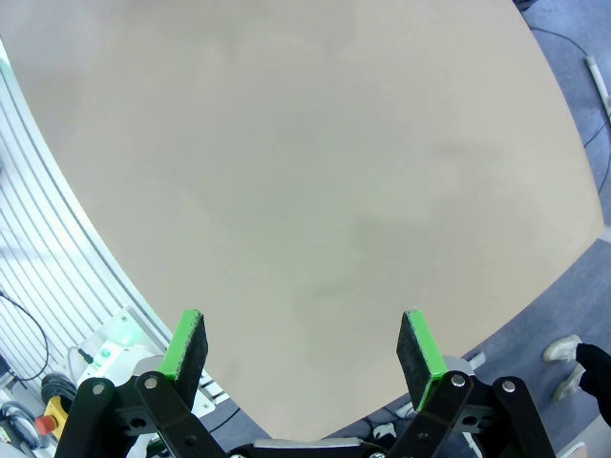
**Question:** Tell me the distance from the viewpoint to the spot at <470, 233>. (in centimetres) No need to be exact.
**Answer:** 40

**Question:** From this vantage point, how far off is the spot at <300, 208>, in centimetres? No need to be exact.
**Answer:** 38

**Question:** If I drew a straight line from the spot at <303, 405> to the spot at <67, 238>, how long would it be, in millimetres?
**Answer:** 469

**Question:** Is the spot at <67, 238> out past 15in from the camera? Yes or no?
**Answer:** yes

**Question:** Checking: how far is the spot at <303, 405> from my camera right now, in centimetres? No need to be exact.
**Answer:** 44

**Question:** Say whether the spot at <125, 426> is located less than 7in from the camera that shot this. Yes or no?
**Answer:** yes

